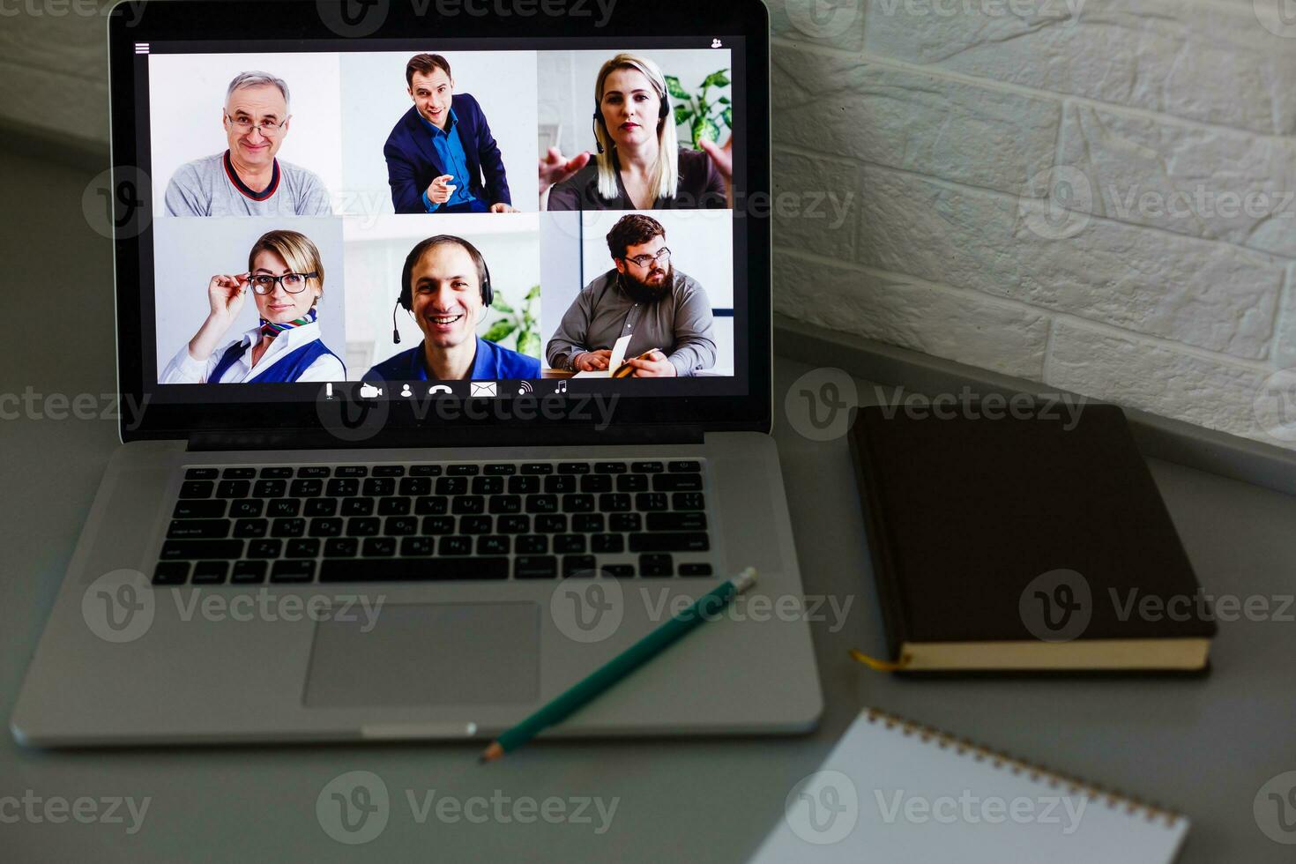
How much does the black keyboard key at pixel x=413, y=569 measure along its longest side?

About 3.6 in, I think.

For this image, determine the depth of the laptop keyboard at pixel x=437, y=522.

Looks like 37.6 in.

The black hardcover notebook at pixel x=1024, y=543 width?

Approximately 5.5 in.

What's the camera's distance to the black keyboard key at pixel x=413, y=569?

Somewhere near 36.5 in.

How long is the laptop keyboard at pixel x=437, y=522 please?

Estimated 10.7 in.

